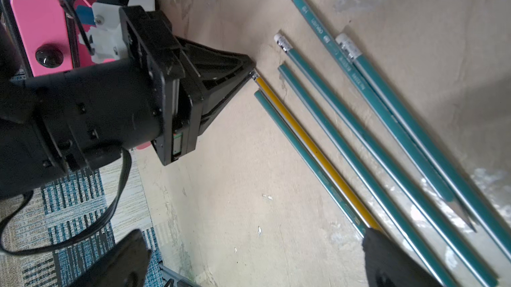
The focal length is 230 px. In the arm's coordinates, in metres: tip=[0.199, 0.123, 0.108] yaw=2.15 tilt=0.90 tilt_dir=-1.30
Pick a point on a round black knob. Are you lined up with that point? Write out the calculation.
Round black knob: pixel (48, 53)
Where the gripper would land if lowered straight down: (362, 175)
Error right in the picture ≈ -0.385 m
Error up in the picture ≈ 0.078 m
Picture right, in the arm's axes = (cos(yaw), sin(yaw)) = (cos(2.15), sin(2.15)) = (-0.547, 0.837)
Picture up, in the arm's axes = (-sin(yaw), cos(yaw)) = (-0.837, -0.547)
Move = error right * picture right + error up * picture up = -0.385 * (-0.547, 0.837) + 0.078 * (-0.837, -0.547) = (0.145, -0.365) m
Target = tip + move = (0.199, 0.123) + (0.145, -0.365) = (0.344, -0.242) m
Distance to move = sqrt(0.145^2 + (-0.365)^2) = 0.393 m
Lined up (within 0.02 m)? 0.393 >= 0.02, so no
